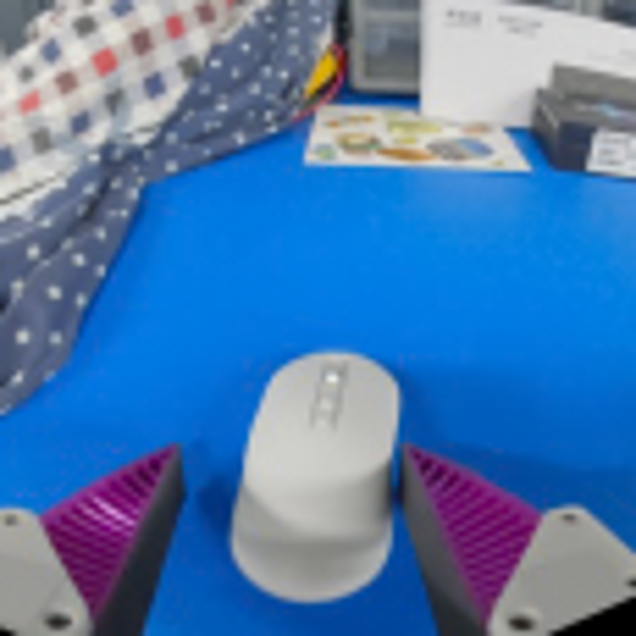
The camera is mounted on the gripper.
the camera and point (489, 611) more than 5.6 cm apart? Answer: yes
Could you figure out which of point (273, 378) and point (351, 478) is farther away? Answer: point (273, 378)
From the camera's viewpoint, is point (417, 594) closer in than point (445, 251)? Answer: yes
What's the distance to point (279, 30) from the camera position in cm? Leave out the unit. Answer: 40.3
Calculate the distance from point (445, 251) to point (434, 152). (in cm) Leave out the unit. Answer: 15.5
